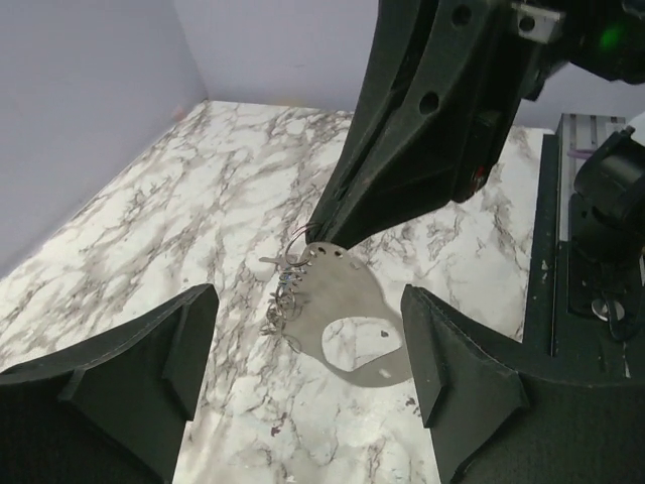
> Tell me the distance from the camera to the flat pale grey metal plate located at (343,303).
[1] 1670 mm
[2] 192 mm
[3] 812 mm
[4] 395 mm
[2]
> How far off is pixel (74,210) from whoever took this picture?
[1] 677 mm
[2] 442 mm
[1]
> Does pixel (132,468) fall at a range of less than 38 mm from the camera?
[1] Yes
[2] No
[2]
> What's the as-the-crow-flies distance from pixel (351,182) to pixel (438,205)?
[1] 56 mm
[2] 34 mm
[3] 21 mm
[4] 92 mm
[1]
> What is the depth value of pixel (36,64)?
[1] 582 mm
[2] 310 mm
[1]
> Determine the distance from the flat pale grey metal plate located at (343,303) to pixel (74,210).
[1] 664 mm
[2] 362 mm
[1]
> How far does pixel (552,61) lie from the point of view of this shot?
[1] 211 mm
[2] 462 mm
[1]
